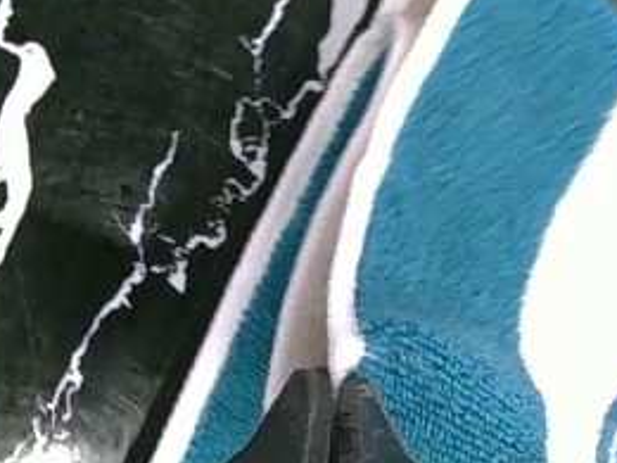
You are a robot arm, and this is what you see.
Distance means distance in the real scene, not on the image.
A straight line from the spot at pixel (369, 459) to the spot at pixel (364, 15) would be 136 millimeters long.
distance from the spot at pixel (345, 402) to the spot at pixel (43, 421) is roughly 92 millimeters
In this image, the depth of the spot at pixel (93, 262) is roughly 197 millimeters.
Of the spot at pixel (369, 459) and the spot at pixel (364, 15), the one nearer the lens is the spot at pixel (369, 459).
The depth of the spot at pixel (43, 421) is 195 millimeters.
The direct distance between the spot at pixel (416, 278) and the spot at pixel (93, 262) works out to 68 millimeters.
Between the spot at pixel (416, 278) and the spot at pixel (345, 402), the one lying at greater depth is the spot at pixel (416, 278).
